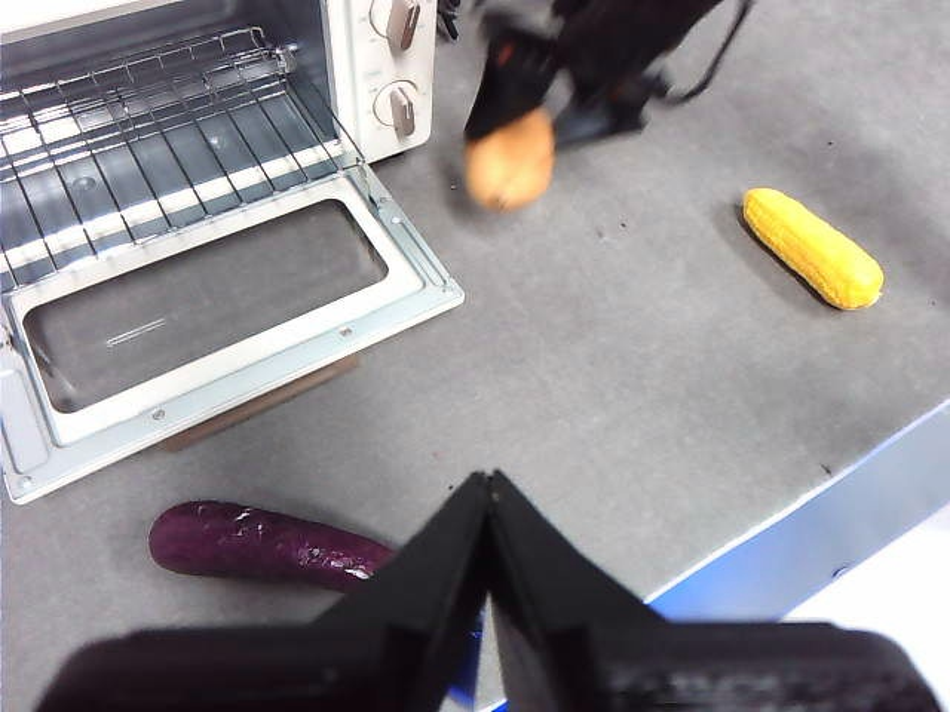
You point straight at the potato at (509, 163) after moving 0.017m right and 0.030m up.
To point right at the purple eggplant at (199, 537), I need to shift 0.165m left and 0.162m down.
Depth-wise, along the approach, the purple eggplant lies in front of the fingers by 0.222m.
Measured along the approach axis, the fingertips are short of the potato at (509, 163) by 0.424m.
